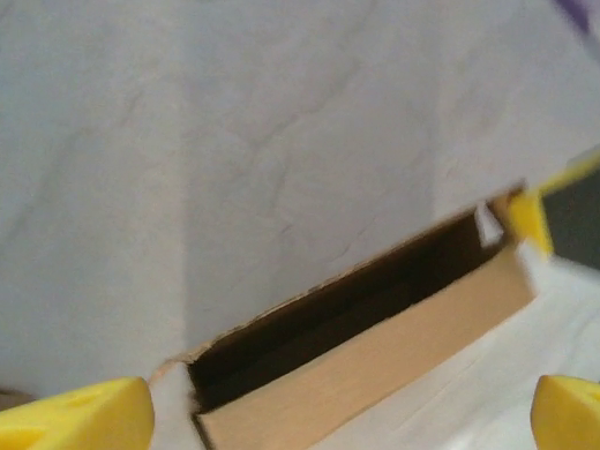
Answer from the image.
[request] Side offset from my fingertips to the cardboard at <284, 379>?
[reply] Left 1.0 in
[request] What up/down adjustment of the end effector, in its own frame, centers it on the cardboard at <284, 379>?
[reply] Down 3.1 in
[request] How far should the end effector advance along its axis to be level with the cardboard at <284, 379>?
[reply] 3.4 in
